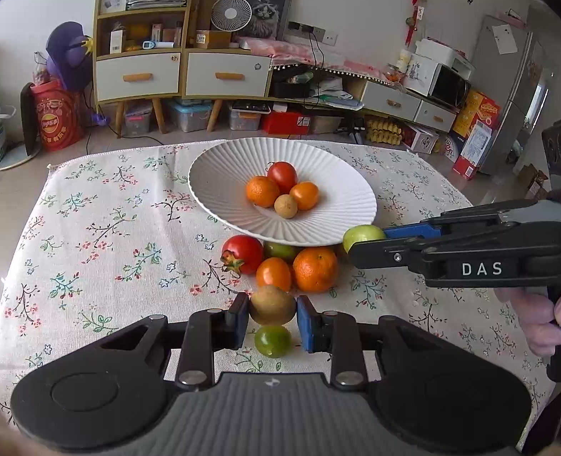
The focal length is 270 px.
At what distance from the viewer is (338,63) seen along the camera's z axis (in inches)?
44.19

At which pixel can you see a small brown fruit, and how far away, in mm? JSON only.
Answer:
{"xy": [285, 206], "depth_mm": 278}

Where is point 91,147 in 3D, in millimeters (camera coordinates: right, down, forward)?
(-828, -366, 916)

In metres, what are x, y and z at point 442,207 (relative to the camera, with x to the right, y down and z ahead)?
(0.296, -0.041, 0.421)

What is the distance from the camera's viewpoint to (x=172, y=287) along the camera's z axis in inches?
8.30

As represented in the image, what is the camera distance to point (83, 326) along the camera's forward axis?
16.1 cm

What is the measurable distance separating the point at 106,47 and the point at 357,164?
1.079m

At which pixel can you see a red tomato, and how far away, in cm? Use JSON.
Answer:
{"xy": [281, 176], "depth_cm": 30.3}

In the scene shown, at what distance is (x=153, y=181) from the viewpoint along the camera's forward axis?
304 millimetres

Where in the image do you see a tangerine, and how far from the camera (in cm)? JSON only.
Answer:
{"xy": [262, 191], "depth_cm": 27.9}

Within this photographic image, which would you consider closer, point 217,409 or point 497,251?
point 217,409

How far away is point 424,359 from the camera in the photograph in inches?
2.40

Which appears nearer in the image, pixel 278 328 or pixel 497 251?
pixel 497 251

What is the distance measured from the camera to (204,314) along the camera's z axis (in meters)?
0.098

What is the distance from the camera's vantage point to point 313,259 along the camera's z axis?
0.223m

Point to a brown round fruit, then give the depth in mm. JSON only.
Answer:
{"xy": [272, 304], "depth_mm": 140}

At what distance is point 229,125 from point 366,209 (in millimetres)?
1143

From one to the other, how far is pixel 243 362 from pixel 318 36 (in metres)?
1.584

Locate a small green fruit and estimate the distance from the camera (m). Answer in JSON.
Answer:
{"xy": [272, 340], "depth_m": 0.176}

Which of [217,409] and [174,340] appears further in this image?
[174,340]

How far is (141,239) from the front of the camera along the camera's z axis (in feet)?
0.792

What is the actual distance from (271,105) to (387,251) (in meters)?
1.228

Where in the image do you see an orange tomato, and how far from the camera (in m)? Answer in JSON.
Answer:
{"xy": [304, 195], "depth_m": 0.295}
